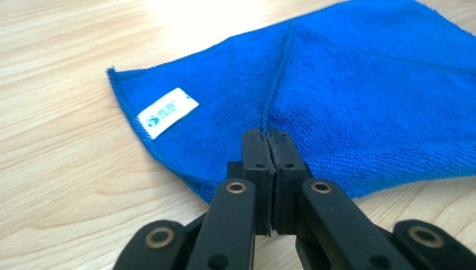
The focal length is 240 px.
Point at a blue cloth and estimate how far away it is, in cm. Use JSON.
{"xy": [353, 75], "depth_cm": 17.9}
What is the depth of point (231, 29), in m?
0.206
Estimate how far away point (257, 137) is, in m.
0.101
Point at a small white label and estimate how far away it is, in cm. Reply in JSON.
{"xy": [175, 104], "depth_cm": 15.4}
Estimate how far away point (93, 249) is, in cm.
11.0
